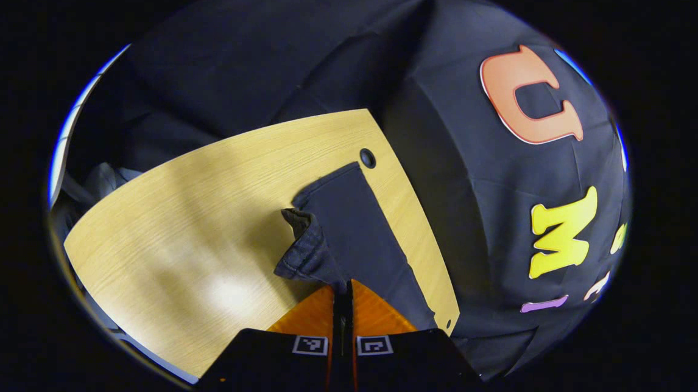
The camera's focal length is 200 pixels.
Camera-to-dark jeans at column 355, row 226 range? (Unit: inches) Round it. Digits only.
14
Camera-to-pale wooden table at column 190, row 226 range? (Unit: inches) Round it. Digits only.
7
Camera-to-pixel column 250, row 299 range? (Unit: inches) Round it. Digits only.
7
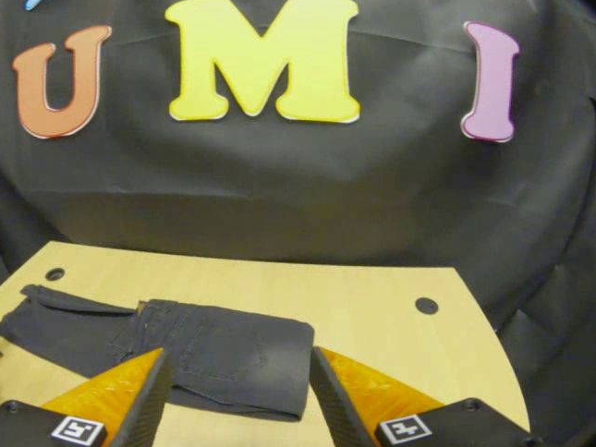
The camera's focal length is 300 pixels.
Camera-to-jeans at column 214, row 352 range? (Unit: inches) Round it. Digits only.
15
Camera-to-wooden table at column 386, row 328 range? (Unit: inches) Round it. Digits only.
20
Camera-to-pixel column 270, row 155 range? (Unit: inches) Round it. Digits only.
21
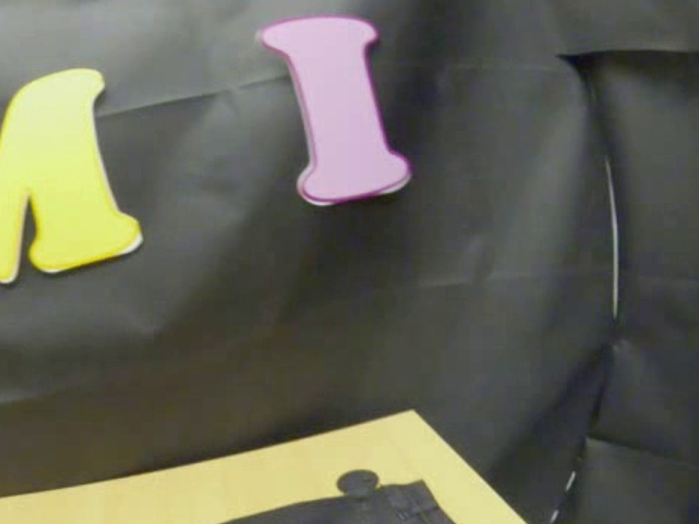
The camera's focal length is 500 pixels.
Camera-to-pixel column 526, row 518 range? (Unit: inches) Round it. Digits only.
34
Camera-to-pixel column 120, row 154 range? (Unit: inches) Round it. Digits only.
21
Camera-to-pixel column 249, row 391 range? (Unit: inches) Round it. Digits only.
25
